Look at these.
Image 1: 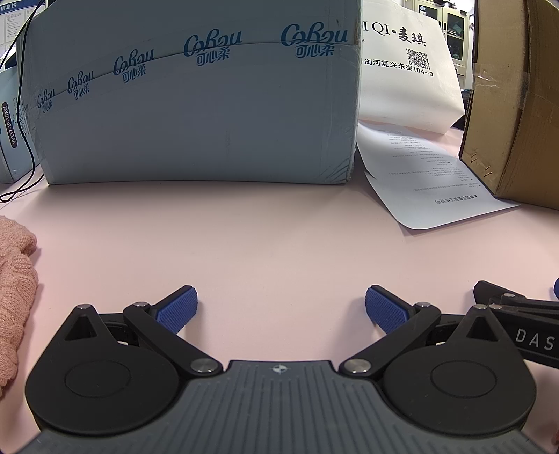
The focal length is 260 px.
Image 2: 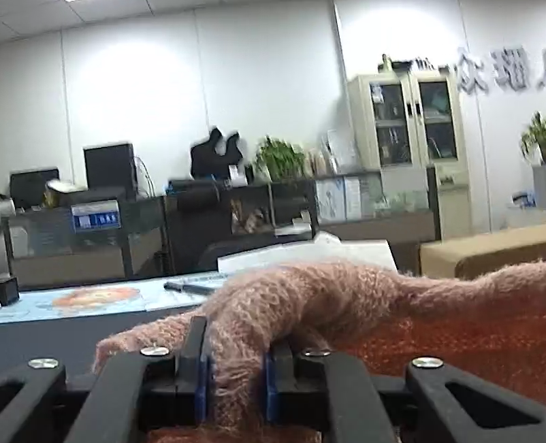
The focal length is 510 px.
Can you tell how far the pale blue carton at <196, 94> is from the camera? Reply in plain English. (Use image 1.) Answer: 8.5 inches or so.
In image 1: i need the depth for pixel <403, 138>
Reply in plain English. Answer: It's about 15.6 inches away.
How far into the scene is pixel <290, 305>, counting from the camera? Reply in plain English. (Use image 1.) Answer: Somewhere near 6.1 inches.
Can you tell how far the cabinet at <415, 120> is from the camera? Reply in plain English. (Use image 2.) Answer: 162.9 inches.
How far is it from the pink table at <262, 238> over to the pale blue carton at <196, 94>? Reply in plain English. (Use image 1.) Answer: Just about 5.9 inches.
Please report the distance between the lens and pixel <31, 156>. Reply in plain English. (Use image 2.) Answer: Depth: 155.1 inches.
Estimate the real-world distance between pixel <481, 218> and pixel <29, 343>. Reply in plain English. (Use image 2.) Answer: Roughly 170.4 inches in a straight line.
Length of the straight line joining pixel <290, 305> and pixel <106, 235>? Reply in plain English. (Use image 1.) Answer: roughly 7.4 inches
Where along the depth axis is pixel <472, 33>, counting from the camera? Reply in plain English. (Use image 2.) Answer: Approximately 168.0 inches.
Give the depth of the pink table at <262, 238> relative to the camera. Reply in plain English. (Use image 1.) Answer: Roughly 8.1 inches from the viewpoint.
